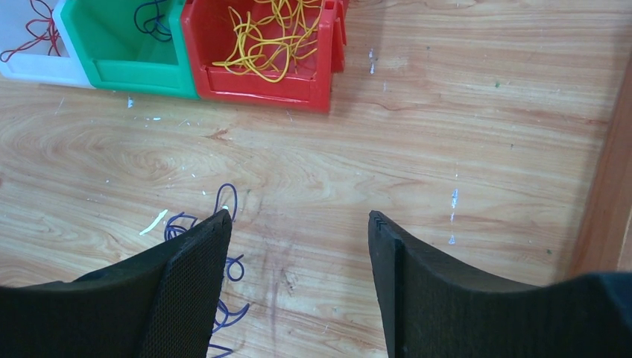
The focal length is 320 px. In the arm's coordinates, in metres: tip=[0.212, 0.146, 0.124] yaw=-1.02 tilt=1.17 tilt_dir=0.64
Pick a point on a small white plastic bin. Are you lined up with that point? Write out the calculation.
Small white plastic bin: pixel (31, 66)
Where the gripper would land, going straight down: (335, 243)
Error right in the image: about -0.300 m
Error up in the image: about 0.175 m
Image right, in the arm's axes = (cos(yaw), sin(yaw)) = (cos(-1.02), sin(-1.02)) = (0.523, -0.852)
Image up, in the arm's axes = (-sin(yaw), cos(yaw)) = (0.852, 0.523)
Move = error right * image right + error up * image up = -0.300 * (0.523, -0.852) + 0.175 * (0.852, 0.523) = (-0.008, 0.347) m
New position = tip + move = (0.212, 0.146) + (-0.008, 0.347) = (0.204, 0.493) m
Length of the move = sqrt((-0.008)^2 + 0.347^2) = 0.347 m
Lined up (within 0.02 m)? 0.347 >= 0.02, so no
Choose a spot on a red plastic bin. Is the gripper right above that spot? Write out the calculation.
Red plastic bin: pixel (301, 91)
Where the gripper would land, going straight down: (335, 243)
Error right in the image: about -0.020 m
Error up in the image: about 0.115 m
Image right, in the arm's axes = (cos(yaw), sin(yaw)) = (cos(-1.02), sin(-1.02)) = (0.523, -0.852)
Image up, in the arm's axes = (-sin(yaw), cos(yaw)) = (0.852, 0.523)
Move = error right * image right + error up * image up = -0.020 * (0.523, -0.852) + 0.115 * (0.852, 0.523) = (0.088, 0.077) m
New position = tip + move = (0.212, 0.146) + (0.088, 0.077) = (0.300, 0.223) m
Length of the move = sqrt(0.088^2 + 0.077^2) = 0.117 m
Lined up (within 0.02 m)? 0.117 >= 0.02, so no
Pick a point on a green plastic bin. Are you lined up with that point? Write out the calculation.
Green plastic bin: pixel (130, 63)
Where the gripper would land, going straight down: (335, 243)
Error right in the image: about -0.179 m
Error up in the image: about 0.159 m
Image right, in the arm's axes = (cos(yaw), sin(yaw)) = (cos(-1.02), sin(-1.02)) = (0.523, -0.852)
Image up, in the arm's axes = (-sin(yaw), cos(yaw)) = (0.852, 0.523)
Move = error right * image right + error up * image up = -0.179 * (0.523, -0.852) + 0.159 * (0.852, 0.523) = (0.042, 0.236) m
New position = tip + move = (0.212, 0.146) + (0.042, 0.236) = (0.254, 0.382) m
Length of the move = sqrt(0.042^2 + 0.236^2) = 0.240 m
Lined up (within 0.02 m)? 0.240 >= 0.02, so no
